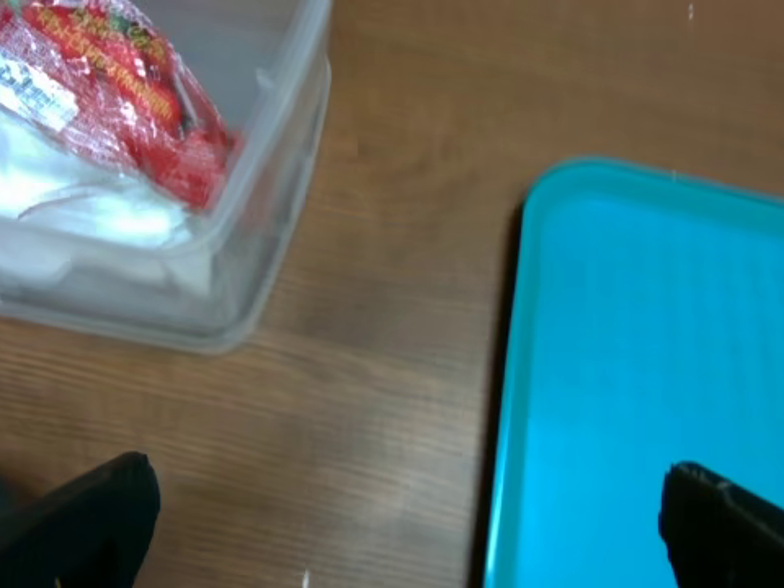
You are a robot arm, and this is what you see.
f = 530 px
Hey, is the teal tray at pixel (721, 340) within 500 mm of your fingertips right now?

yes

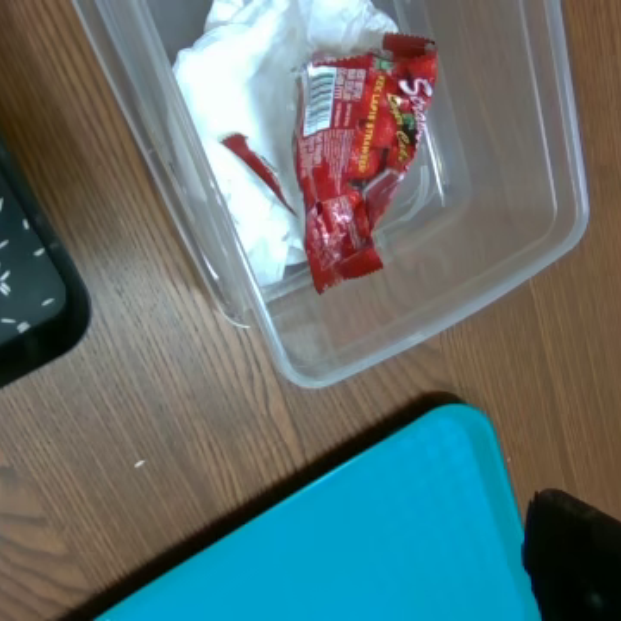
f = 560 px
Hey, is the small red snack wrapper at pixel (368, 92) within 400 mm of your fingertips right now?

yes

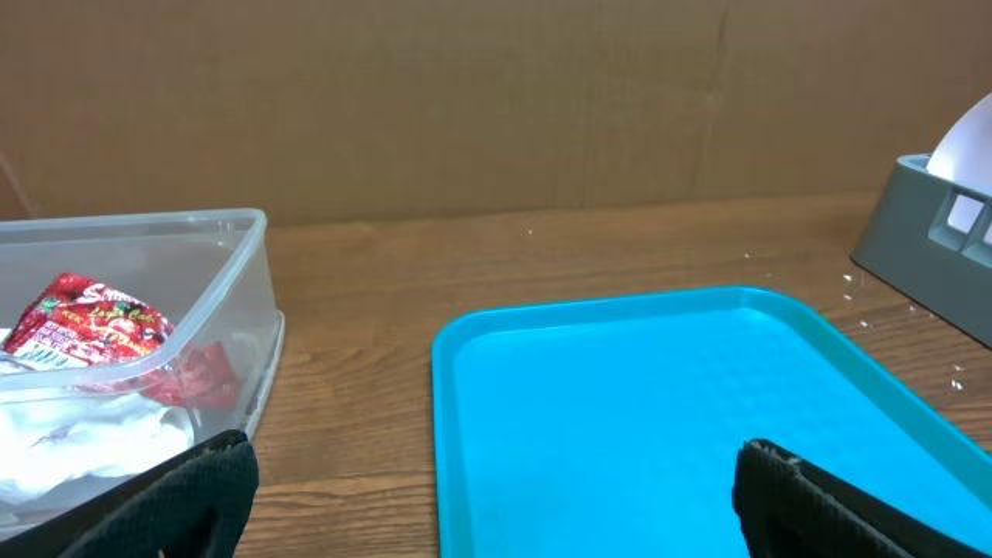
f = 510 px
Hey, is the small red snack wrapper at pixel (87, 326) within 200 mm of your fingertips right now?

no

